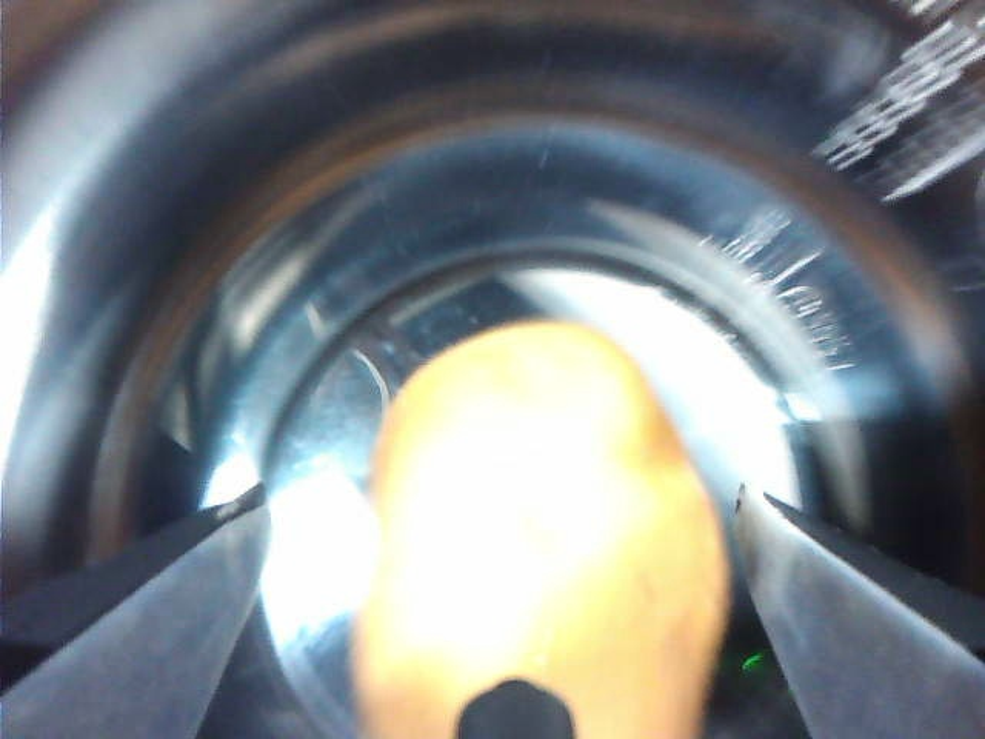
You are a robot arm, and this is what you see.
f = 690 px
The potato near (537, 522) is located 1.2 inches from the end effector's fingertips.
